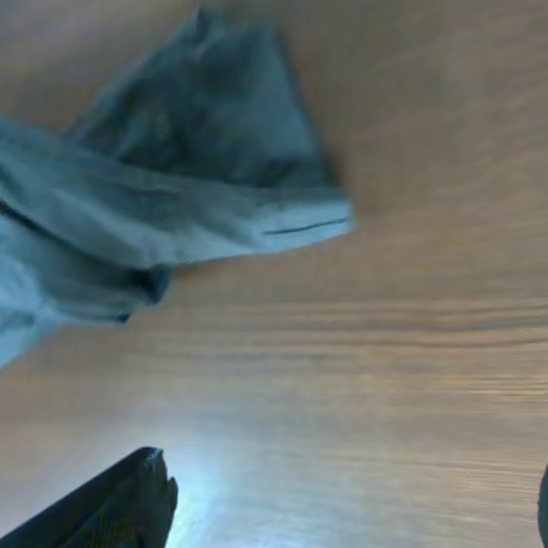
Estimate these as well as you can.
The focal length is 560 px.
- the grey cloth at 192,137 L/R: Left.
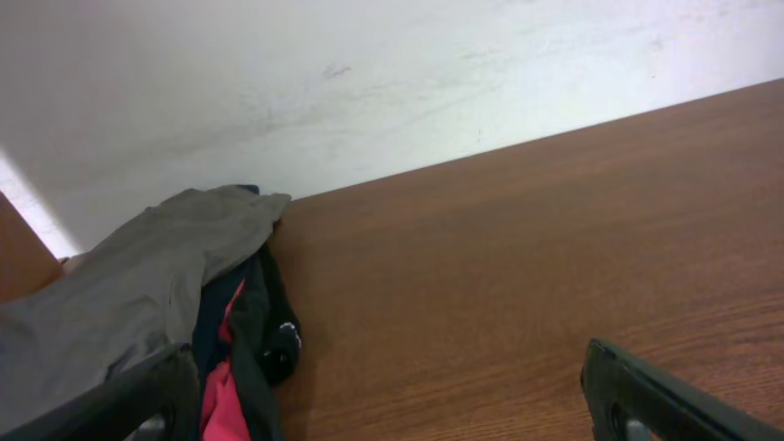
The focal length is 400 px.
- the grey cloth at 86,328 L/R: Left.
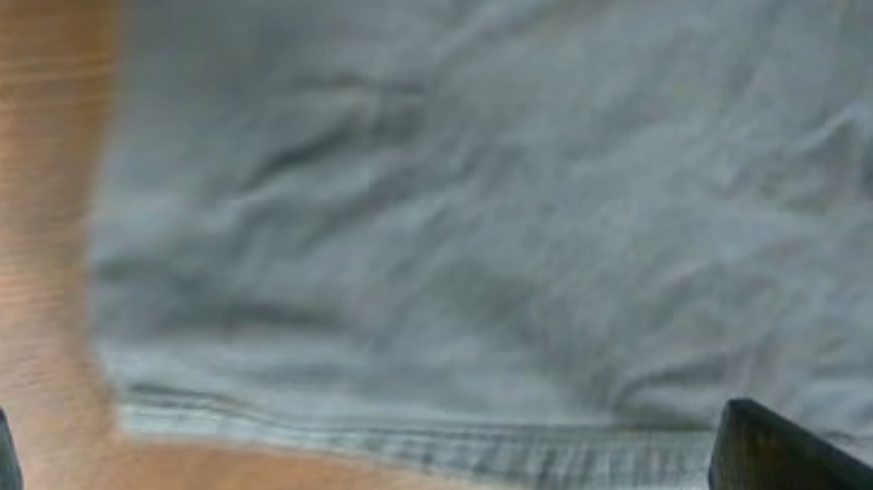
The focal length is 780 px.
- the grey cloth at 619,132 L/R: Right.
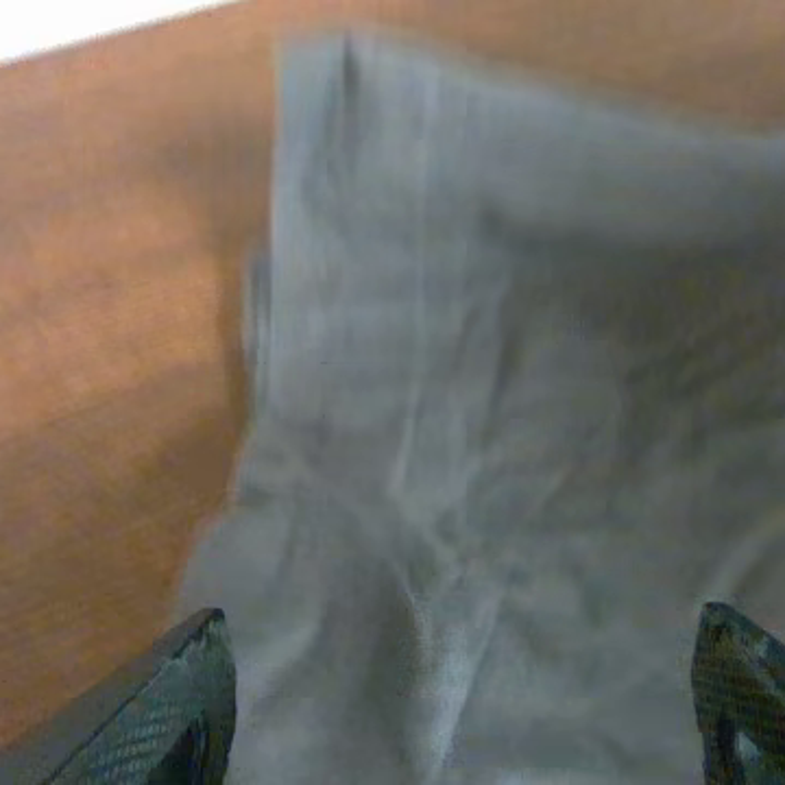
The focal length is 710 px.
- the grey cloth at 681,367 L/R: Right.
